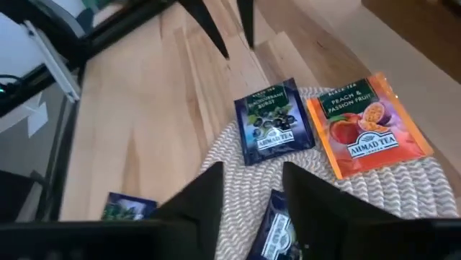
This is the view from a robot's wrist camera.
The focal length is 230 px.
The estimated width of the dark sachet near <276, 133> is 7 cm.
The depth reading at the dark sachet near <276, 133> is 21 cm.
